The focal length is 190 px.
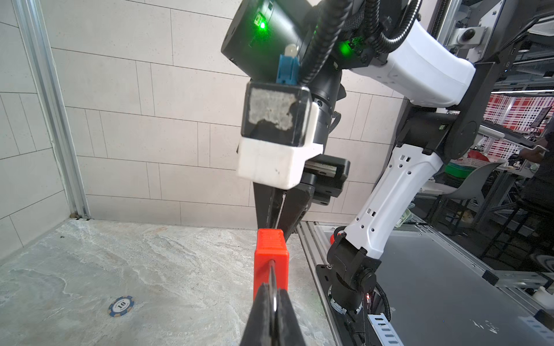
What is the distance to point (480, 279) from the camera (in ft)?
1.835

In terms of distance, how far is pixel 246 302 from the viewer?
0.416 m

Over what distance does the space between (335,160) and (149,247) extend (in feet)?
1.809

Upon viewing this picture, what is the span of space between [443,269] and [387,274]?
199 mm

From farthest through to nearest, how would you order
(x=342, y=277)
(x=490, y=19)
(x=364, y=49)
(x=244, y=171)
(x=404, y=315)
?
(x=490, y=19) → (x=404, y=315) → (x=342, y=277) → (x=364, y=49) → (x=244, y=171)

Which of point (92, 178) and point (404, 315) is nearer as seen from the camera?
point (404, 315)

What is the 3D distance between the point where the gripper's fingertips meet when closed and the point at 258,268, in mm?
24

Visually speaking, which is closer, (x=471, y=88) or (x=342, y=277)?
(x=471, y=88)

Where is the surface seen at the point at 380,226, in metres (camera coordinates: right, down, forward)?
(0.200, 0.070, 0.340)

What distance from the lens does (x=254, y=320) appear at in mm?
68

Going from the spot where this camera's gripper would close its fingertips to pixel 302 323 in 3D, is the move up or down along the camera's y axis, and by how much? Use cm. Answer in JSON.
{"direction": "down", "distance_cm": 21.1}

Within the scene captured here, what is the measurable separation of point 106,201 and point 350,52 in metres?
0.794

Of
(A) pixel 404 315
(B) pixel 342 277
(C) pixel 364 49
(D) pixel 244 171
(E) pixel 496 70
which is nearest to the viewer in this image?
(D) pixel 244 171

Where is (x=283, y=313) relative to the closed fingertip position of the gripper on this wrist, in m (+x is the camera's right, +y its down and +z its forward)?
(0.007, -0.006, -0.023)

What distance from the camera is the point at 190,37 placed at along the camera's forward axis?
0.513 m

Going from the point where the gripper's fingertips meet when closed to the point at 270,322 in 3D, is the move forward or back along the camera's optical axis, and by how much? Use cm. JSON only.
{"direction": "back", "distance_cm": 2.2}

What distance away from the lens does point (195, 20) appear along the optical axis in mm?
502

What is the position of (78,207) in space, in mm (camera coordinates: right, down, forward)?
(-613, 70, 627)

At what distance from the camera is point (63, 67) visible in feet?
1.673

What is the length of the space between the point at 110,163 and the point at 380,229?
75.4 cm

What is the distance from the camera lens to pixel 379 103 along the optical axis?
1.998 ft

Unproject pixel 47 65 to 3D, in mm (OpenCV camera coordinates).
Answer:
(-561, -286, 495)

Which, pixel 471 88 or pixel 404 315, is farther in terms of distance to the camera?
pixel 404 315

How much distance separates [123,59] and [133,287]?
21.17 inches

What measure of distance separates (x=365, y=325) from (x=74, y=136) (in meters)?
0.878

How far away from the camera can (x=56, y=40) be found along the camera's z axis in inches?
19.27

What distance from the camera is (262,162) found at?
96 millimetres
